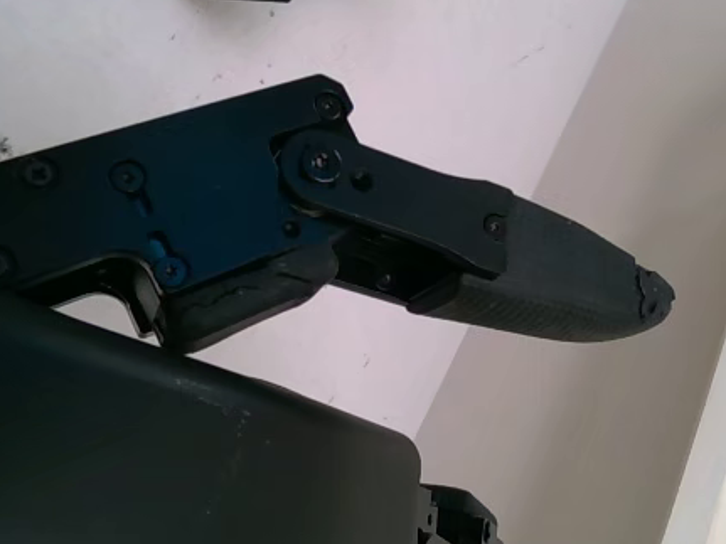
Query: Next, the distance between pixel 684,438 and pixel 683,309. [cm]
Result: ~21.3 centimetres.
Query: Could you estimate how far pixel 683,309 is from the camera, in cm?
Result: ~107.3 centimetres.
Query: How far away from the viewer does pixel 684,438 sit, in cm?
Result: ~98.5 centimetres.
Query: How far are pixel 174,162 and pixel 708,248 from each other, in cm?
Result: ~119.1 centimetres.
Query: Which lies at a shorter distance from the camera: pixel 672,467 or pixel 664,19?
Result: Pixel 672,467.
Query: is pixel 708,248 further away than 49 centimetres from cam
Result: Yep.
